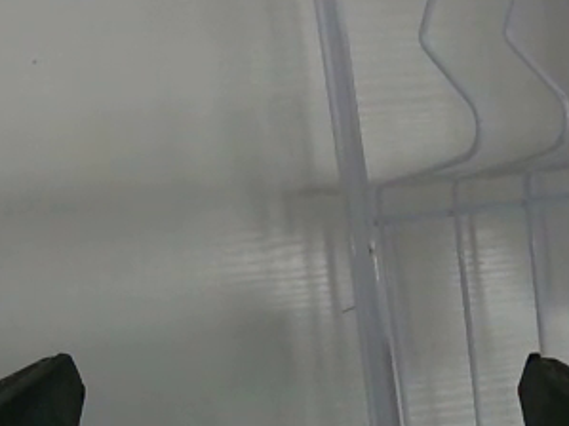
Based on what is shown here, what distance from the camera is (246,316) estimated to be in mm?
293

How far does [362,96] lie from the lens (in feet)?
1.004

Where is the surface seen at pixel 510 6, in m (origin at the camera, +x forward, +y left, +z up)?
(0.316, -0.095, 0.086)

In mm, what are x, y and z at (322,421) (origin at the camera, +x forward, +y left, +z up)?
(294, -15, -84)

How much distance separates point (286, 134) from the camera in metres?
0.301

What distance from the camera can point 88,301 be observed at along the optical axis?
28.6 cm

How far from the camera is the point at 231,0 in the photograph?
0.302 m

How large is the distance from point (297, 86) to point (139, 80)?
0.061 meters

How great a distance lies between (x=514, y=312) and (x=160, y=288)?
0.482 feet

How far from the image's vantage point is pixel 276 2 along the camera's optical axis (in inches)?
11.98

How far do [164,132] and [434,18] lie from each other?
121mm

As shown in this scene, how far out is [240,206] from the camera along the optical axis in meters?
0.296

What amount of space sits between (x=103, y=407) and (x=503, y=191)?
0.184 m

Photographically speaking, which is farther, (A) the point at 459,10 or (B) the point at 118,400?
(A) the point at 459,10

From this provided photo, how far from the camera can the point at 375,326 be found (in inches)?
11.79

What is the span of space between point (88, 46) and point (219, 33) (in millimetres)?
50

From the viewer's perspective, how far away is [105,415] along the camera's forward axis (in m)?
0.284

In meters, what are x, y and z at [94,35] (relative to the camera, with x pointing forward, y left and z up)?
(0.294, 0.072, 0.067)

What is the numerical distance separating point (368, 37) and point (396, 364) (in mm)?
134
